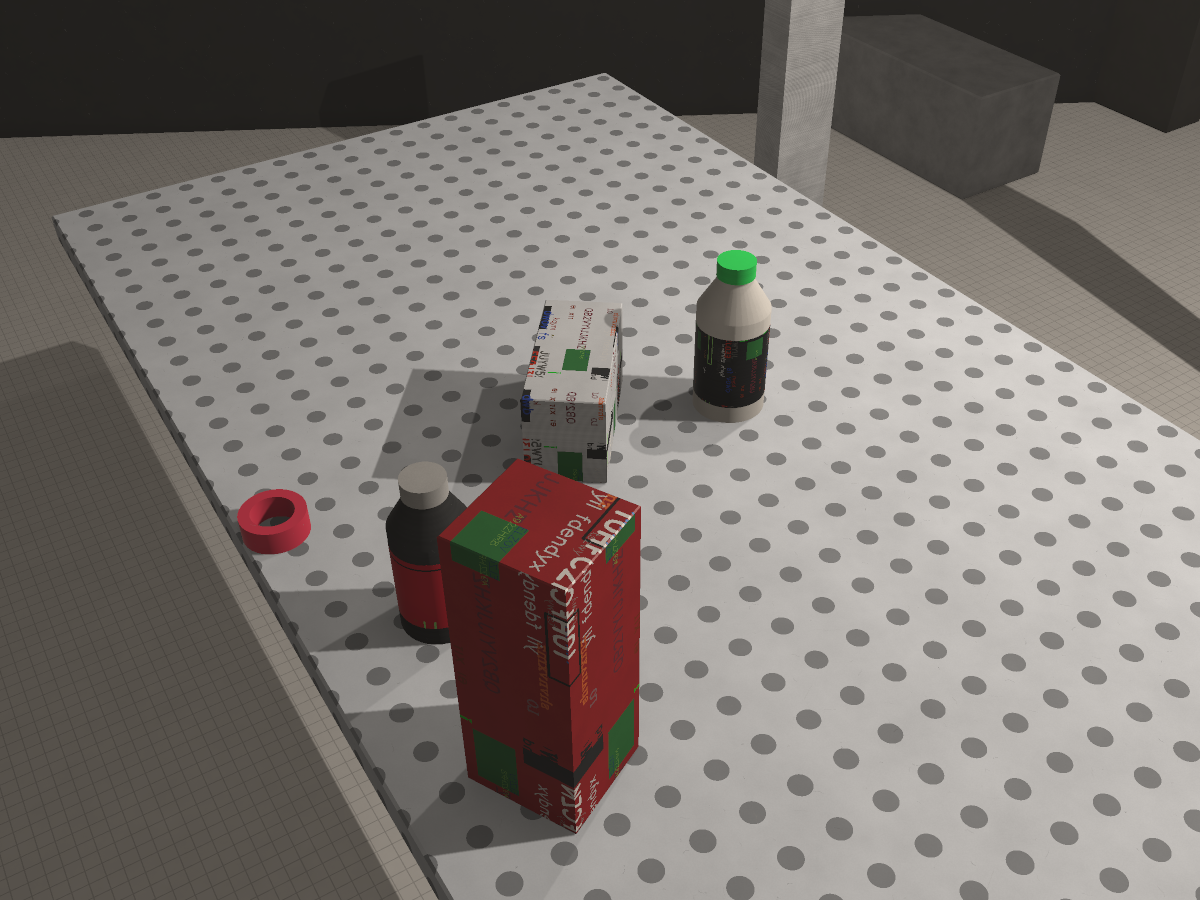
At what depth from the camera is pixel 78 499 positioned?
82.15 inches

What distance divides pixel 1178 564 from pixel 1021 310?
172.9 centimetres

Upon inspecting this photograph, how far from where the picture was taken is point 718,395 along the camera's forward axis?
0.98 metres

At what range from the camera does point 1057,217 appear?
109.88 inches

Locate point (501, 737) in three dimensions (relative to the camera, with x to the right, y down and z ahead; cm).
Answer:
(-5.4, 15.9, 68.7)

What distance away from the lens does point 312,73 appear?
3118mm

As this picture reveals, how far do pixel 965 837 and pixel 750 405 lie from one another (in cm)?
39.5

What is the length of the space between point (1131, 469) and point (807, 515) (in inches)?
10.09

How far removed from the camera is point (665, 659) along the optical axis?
2.638 feet

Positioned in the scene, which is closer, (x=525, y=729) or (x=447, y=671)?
(x=525, y=729)

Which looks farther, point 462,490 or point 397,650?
point 462,490

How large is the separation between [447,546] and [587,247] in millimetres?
655

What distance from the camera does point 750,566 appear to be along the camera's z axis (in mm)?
869

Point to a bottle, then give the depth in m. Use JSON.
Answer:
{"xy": [731, 342], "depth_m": 0.947}

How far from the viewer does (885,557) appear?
87.4 cm

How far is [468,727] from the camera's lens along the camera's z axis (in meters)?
0.70

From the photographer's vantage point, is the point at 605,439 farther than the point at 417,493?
Yes

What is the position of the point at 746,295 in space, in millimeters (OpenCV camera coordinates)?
(110, -116, 936)
